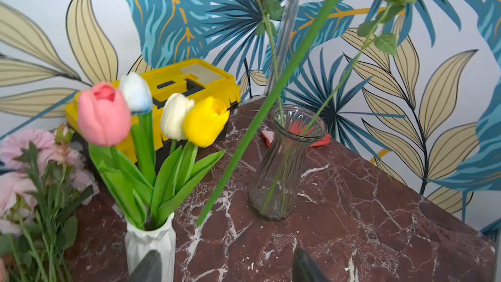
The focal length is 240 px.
[request] If this photo were mirrored side-to-side, on which side of centre would the white vase be: right or left?
[reply] Right
[request] Where would you grab the white vase, its left or right side, to pull it out toward the nearest side edge of the image?
[reply] Left
